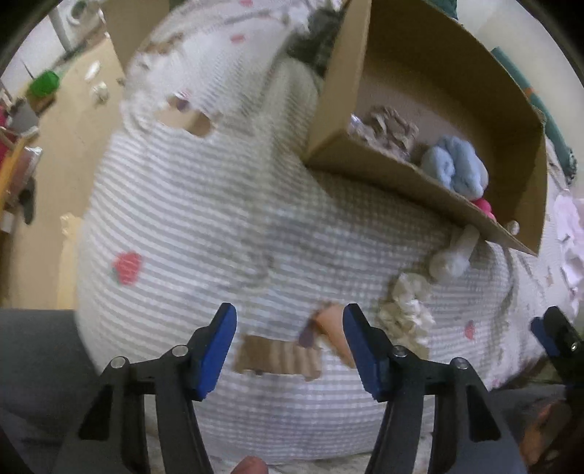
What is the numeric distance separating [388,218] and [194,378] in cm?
17.4

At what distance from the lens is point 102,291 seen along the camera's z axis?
119 mm

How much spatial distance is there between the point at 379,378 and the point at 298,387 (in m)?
0.085

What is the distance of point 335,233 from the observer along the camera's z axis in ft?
0.531

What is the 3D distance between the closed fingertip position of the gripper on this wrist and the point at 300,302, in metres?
0.023

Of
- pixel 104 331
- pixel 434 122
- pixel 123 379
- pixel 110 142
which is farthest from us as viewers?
pixel 434 122

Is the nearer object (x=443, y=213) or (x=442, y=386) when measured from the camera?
(x=442, y=386)

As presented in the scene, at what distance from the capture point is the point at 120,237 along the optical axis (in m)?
0.133

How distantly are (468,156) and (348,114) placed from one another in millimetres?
171

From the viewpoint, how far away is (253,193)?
156 millimetres

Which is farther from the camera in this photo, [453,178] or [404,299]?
[453,178]

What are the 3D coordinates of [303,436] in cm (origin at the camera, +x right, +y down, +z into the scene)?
(1.1, 14.3, 12.6)

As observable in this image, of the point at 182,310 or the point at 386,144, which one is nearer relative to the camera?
the point at 182,310

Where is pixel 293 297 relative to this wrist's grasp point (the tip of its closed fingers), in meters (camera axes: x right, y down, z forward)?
(0.003, -0.001, 0.021)

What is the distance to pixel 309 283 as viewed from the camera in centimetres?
15.5

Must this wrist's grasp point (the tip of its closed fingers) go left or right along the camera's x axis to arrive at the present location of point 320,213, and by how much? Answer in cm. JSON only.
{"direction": "right", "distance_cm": 2.3}

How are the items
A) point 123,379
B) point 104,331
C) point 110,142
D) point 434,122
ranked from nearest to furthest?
point 123,379 < point 104,331 < point 110,142 < point 434,122

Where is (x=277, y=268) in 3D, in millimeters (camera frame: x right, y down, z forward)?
(-8, 14, 153)

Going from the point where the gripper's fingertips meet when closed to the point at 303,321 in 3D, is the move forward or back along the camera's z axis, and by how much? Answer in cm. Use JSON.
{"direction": "forward", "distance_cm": 1.9}

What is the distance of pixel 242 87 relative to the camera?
18.0 cm

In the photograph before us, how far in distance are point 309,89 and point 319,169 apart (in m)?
0.105

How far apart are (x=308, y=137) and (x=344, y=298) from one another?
0.132m

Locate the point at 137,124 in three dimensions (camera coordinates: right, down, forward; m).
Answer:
(-0.154, -0.125, 0.162)

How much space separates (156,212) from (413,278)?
207 millimetres

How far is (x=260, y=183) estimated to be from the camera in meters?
0.156

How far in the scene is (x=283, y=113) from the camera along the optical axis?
0.180 m

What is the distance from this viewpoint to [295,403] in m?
0.124
